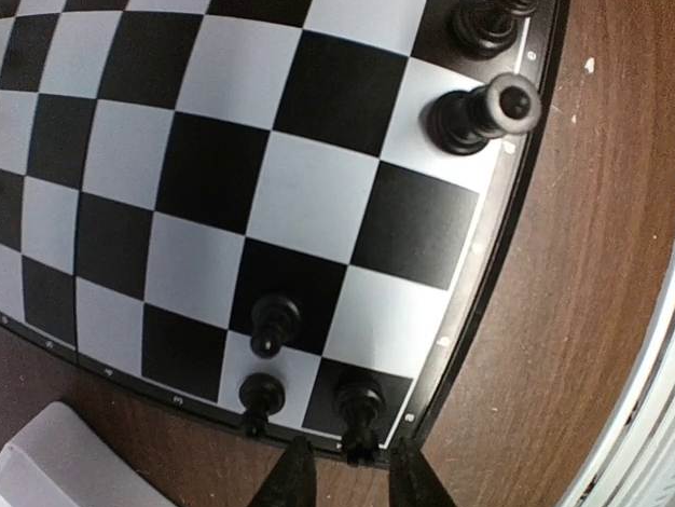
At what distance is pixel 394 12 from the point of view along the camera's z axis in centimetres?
8.8

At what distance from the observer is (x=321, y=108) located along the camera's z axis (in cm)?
9.6

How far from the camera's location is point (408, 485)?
2.57 inches

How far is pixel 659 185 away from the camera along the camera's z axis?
0.365 feet

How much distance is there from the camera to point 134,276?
109 mm

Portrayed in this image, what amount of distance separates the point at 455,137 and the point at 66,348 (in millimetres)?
161

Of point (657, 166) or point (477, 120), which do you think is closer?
point (477, 120)

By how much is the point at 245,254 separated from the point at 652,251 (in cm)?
16.6

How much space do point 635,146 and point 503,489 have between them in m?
0.174

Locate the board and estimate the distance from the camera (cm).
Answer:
[316,211], 10.2 cm

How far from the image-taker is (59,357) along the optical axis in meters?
0.118

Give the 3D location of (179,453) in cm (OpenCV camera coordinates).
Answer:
(-7.7, 9.5, 14.6)

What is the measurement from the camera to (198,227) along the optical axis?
0.104 m

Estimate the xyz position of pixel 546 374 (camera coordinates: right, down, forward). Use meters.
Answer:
(0.088, 0.051, 0.131)

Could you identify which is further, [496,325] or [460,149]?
[496,325]

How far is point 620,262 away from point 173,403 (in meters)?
0.188

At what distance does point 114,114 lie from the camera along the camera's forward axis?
0.097 metres

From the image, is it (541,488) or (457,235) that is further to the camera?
(541,488)
